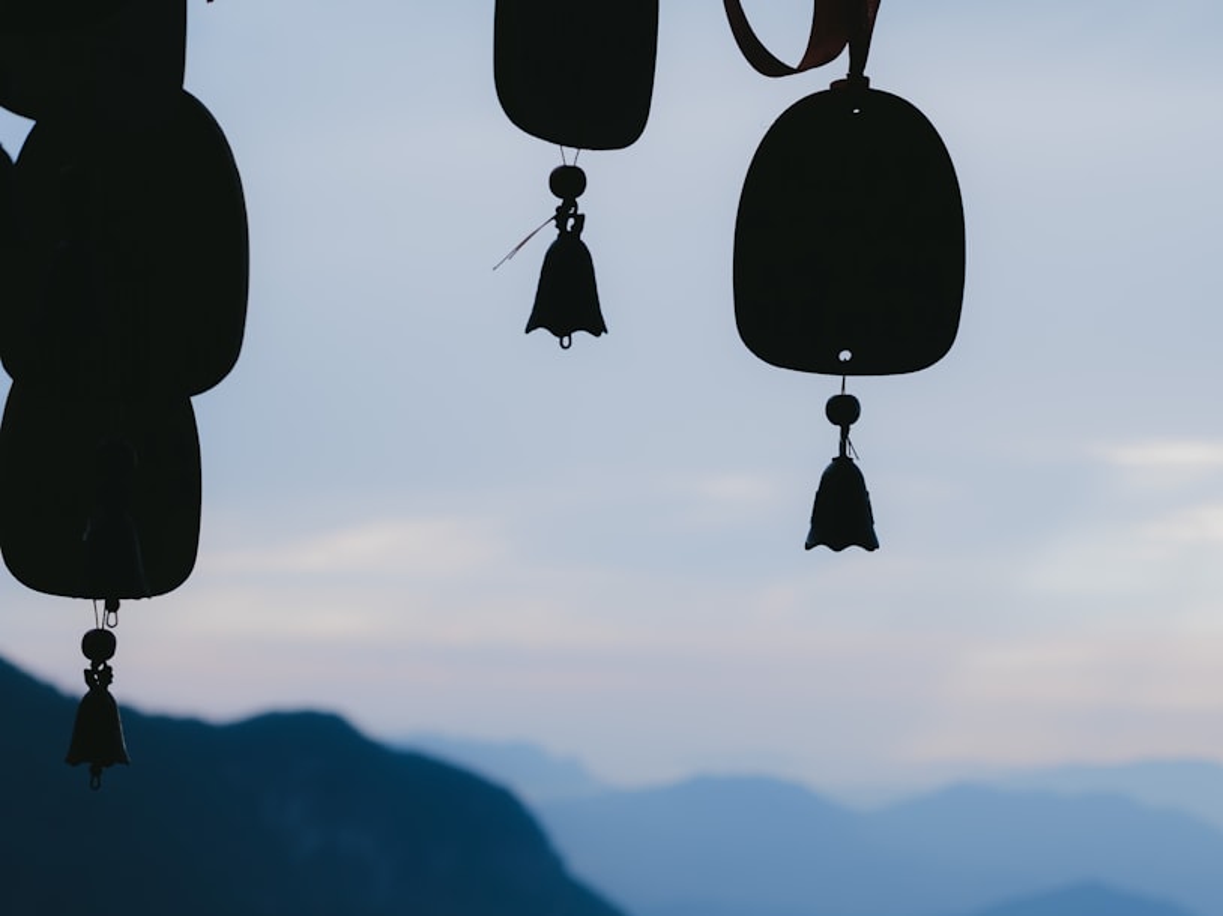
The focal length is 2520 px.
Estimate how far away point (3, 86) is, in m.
0.520
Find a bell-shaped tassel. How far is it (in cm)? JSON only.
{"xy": [567, 269], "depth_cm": 64.9}
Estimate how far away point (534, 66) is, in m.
0.579
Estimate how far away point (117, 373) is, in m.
0.554
